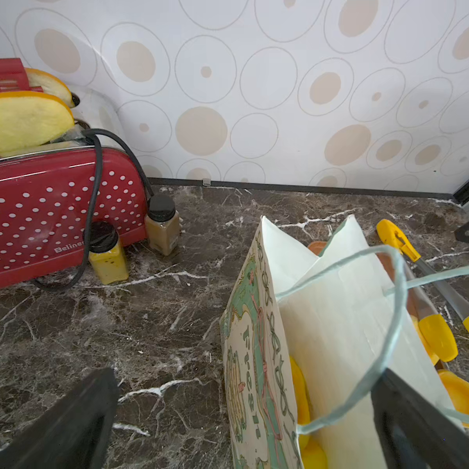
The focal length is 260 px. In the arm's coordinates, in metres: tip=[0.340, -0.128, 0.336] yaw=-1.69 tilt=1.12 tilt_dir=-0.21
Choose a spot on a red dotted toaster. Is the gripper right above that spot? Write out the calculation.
Red dotted toaster: pixel (0, 212)
Going straight down, the gripper lands at: (194, 427)
Offset right in the image: about -0.252 m
Offset up in the image: about 0.186 m
Image right, in the arm's axes = (cos(yaw), sin(yaw)) = (cos(-1.69), sin(-1.69)) = (-0.119, -0.993)
Image up, in the arm's axes = (-sin(yaw), cos(yaw)) = (0.993, -0.119)
Move = offset right * image right + offset up * image up = -0.252 * (-0.119, -0.993) + 0.186 * (0.993, -0.119) = (0.215, 0.228) m
New position = tip + move = (0.340, -0.128) + (0.215, 0.228) = (0.555, 0.100) m
Distance to move = sqrt(0.215^2 + 0.228^2) = 0.313 m
Lined up (within 0.02 m)? 0.313 >= 0.02, so no
